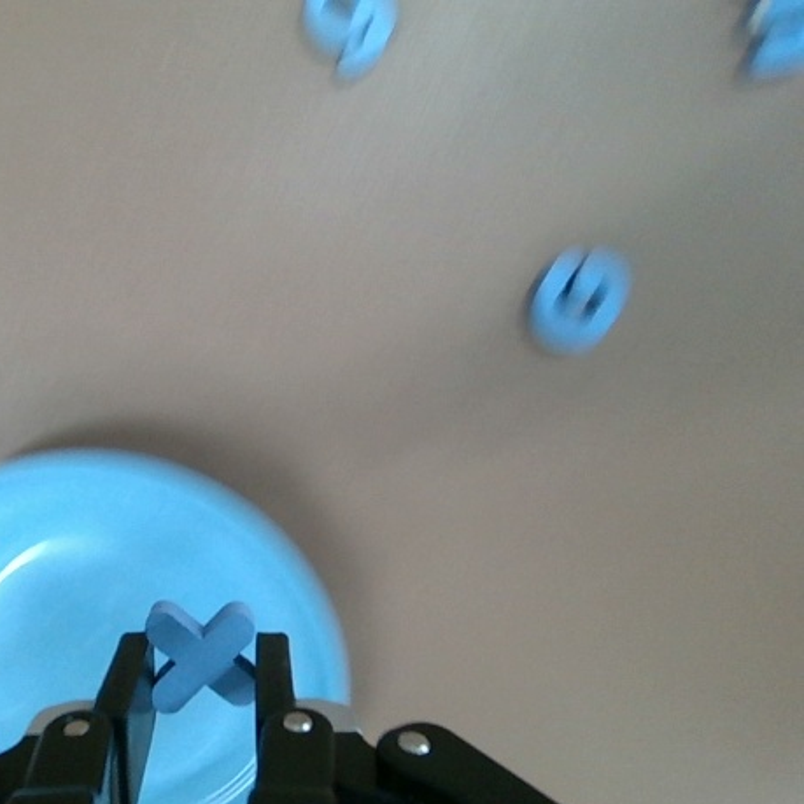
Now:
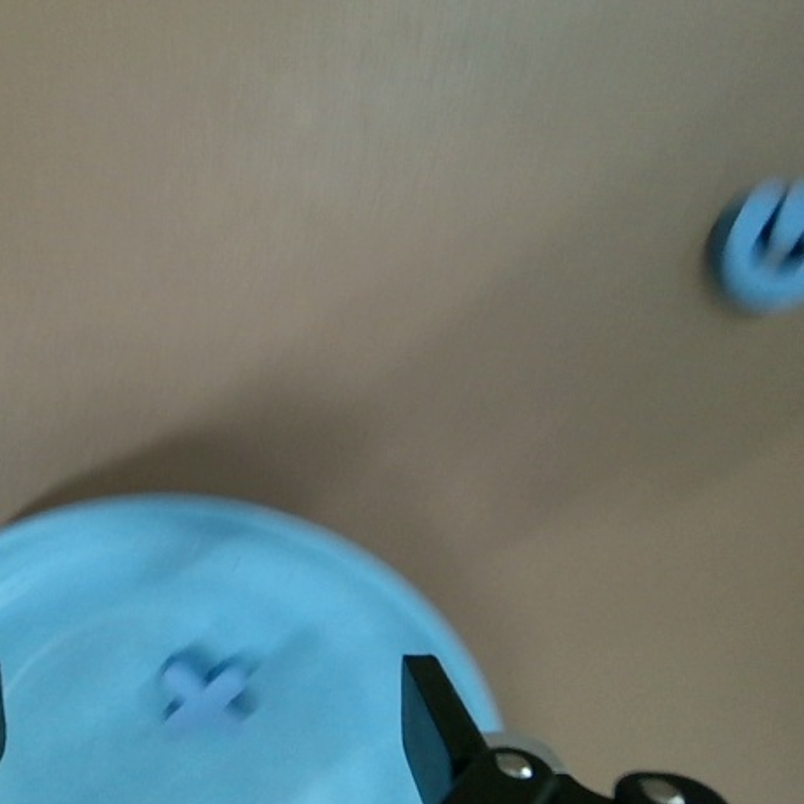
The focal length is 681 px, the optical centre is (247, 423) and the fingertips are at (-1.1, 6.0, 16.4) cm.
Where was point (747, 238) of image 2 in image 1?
[552, 293]
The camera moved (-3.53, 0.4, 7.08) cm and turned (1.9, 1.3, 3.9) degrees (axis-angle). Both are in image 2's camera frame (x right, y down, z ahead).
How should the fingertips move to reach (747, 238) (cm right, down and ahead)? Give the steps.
Same point in image 1: (552, 293)
Lens distortion: small
Without the rotation = (552, 293) rotated by (-1.9, -1.3, -3.9) degrees = (523, 298)
Parallax in x = 523 − 747 = -224 px
Pixels from centre = 523 − 247 = 276 px
Depth = (focal length × move right − pixels from centre × move ahead) ÷ parallax = (681 × (-3.53) − 276 × 7.08) ÷ (-224) = (-2403.93 − 1954.08) ÷ (-224) = -4358.01 ÷ (-224) = 19.5 cm
Right of the camera ≈ 14.6 cm
Down from the camera ≈ -5.3 cm
From the fingertips = (right, down, depth) − fingertips = (14.6, -5.3, 19.5) − (-1.1, 6.0, 16.4) = (15.7, -11.3, 3.1) cm
Would the fingertips close on that exact spot? no
